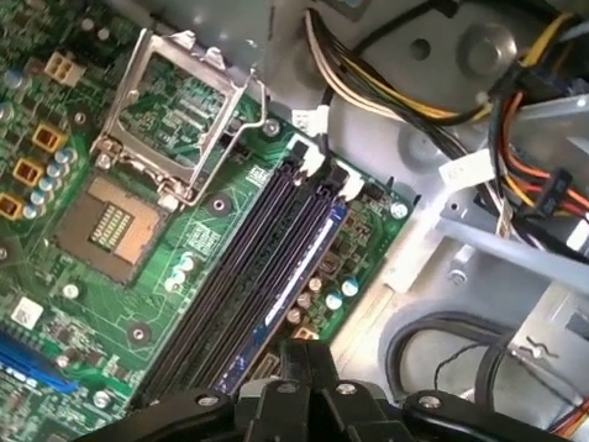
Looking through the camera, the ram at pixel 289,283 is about 8.6 in away.
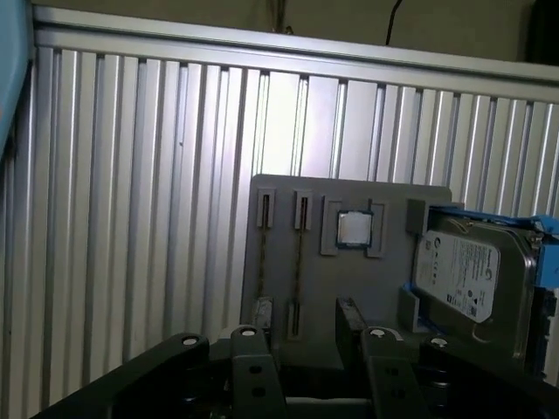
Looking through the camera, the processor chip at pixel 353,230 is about 13.3 in away.
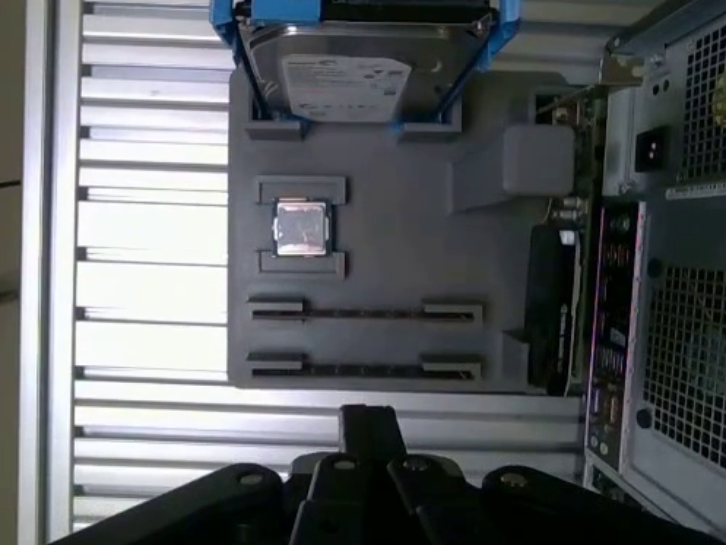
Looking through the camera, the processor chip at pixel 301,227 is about 14.0 in away.
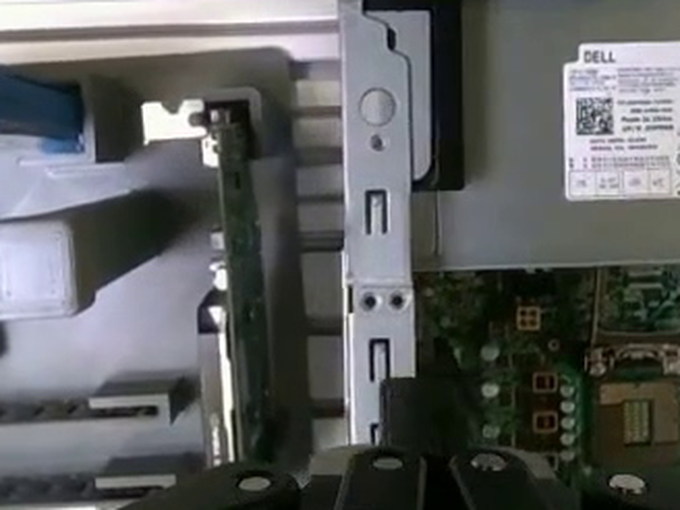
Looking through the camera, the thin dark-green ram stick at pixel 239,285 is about 12.3 in away.
